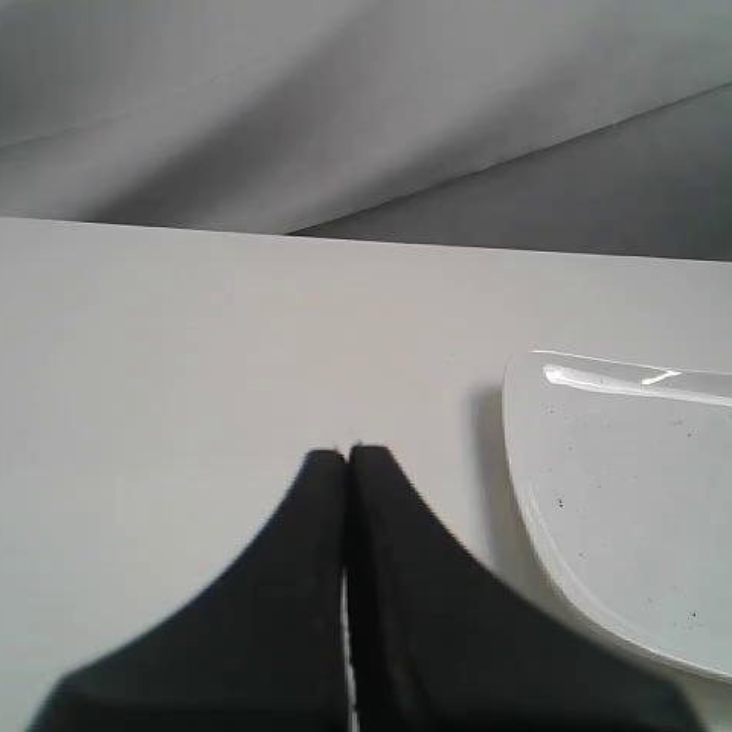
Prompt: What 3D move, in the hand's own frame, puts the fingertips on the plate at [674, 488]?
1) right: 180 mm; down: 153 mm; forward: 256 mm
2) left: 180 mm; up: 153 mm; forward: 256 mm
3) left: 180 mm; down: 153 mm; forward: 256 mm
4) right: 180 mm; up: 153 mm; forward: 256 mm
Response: 1) right: 180 mm; down: 153 mm; forward: 256 mm

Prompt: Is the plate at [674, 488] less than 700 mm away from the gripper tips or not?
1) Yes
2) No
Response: 1) Yes

